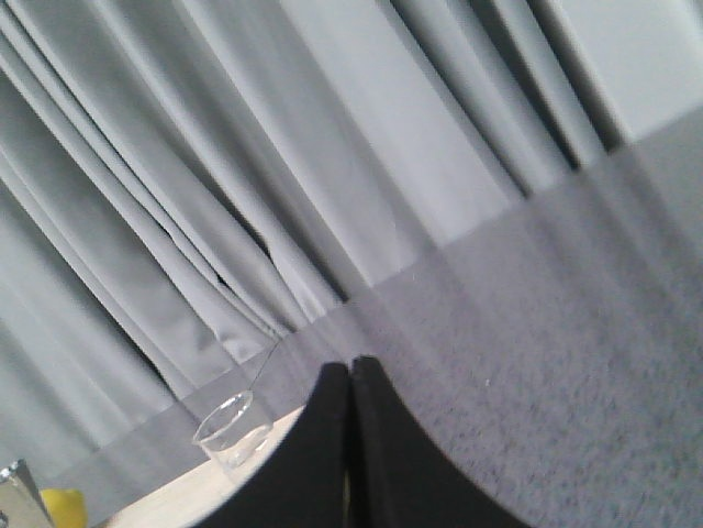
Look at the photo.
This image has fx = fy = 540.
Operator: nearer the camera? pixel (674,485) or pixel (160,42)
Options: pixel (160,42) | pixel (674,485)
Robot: pixel (674,485)
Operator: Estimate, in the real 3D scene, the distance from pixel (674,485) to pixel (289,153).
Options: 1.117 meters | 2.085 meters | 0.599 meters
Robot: 0.599 meters
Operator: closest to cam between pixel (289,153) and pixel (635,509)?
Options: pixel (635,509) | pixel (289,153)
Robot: pixel (635,509)
